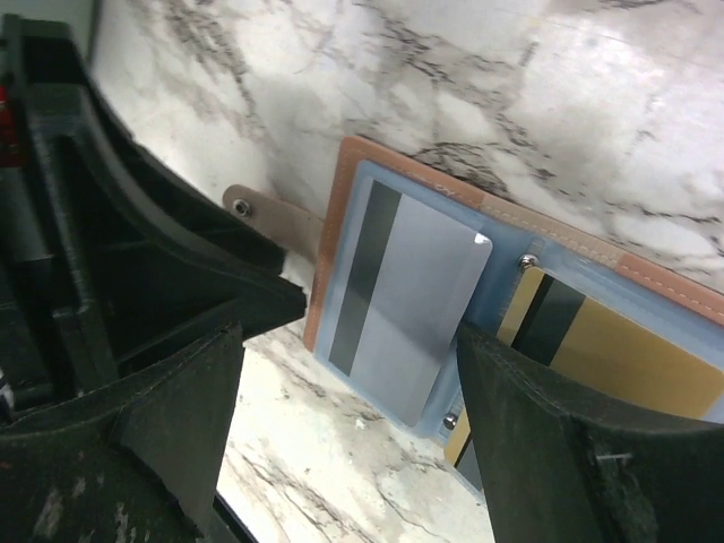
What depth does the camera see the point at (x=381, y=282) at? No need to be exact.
0.17m
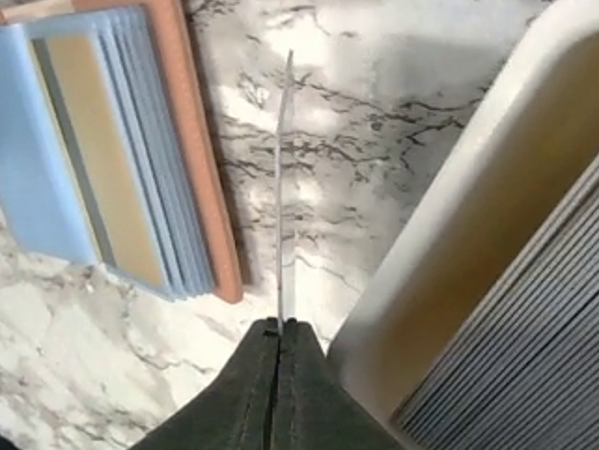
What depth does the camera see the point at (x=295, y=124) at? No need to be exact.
0.20m
